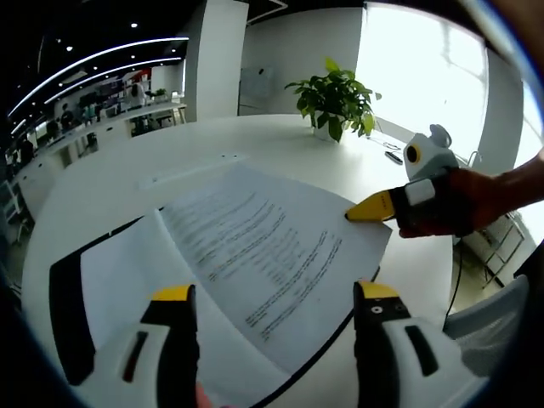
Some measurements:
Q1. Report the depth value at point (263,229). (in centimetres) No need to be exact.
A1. Point (263,229) is at a depth of 25 centimetres.

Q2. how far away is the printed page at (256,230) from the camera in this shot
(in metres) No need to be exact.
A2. The printed page at (256,230) lies at roughly 0.25 metres from the camera.

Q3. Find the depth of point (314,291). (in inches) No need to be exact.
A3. Measured from the camera, point (314,291) is 7 inches away.

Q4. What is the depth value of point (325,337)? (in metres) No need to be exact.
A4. Point (325,337) lies at roughly 0.14 metres from the camera.

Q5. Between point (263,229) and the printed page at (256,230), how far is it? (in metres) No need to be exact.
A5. The vector from the printed page at (256,230) to point (263,229) has a length of 0.01 metres.

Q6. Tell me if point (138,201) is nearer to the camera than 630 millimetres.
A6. Yes.

